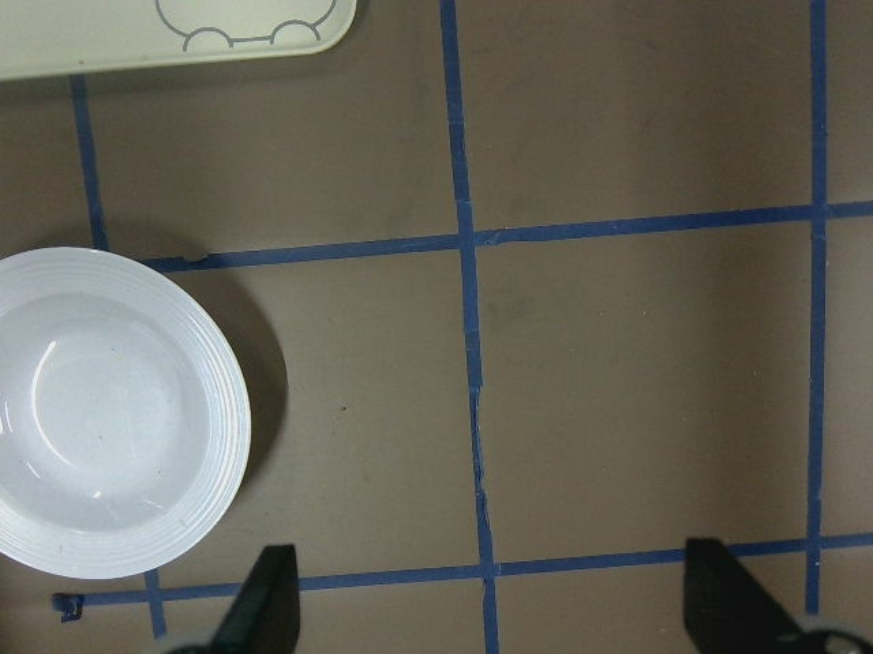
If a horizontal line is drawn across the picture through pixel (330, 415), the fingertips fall below it.
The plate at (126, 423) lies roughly 36cm from the fingertips.
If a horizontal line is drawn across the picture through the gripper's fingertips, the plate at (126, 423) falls above it.
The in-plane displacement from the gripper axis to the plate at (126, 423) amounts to 23cm left and 3cm down.
